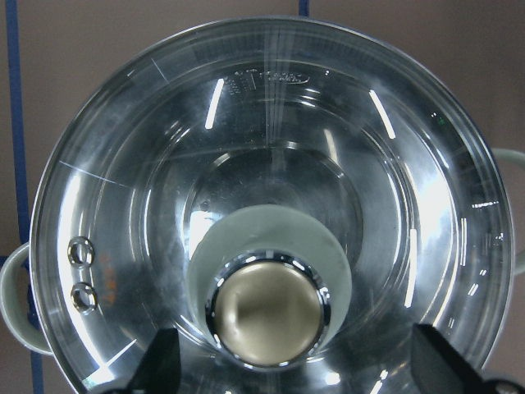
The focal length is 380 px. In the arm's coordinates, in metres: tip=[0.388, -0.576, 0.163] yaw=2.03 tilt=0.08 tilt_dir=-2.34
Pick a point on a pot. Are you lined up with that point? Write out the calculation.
Pot: at (272, 189)
Spot straight below the gripper: (292, 334)
Error right in the picture ≈ -0.007 m
Error up in the picture ≈ 0.059 m
Picture right, in the arm's axes = (cos(yaw), sin(yaw)) = (cos(2.03), sin(2.03)) = (-0.443, 0.896)
Picture up, in the arm's axes = (-sin(yaw), cos(yaw)) = (-0.896, -0.443)
Move = error right × picture right + error up × picture up = -0.007 × (-0.443, 0.896) + 0.059 × (-0.896, -0.443) = (-0.050, -0.032) m
New position = tip + move = (0.388, -0.576) + (-0.050, -0.032) = (0.338, -0.608) m
Distance to move = √((-0.050)² + (-0.032)²) = 0.059 m
Lined up (within 0.02 m)? 0.059 ≥ 0.02, so no
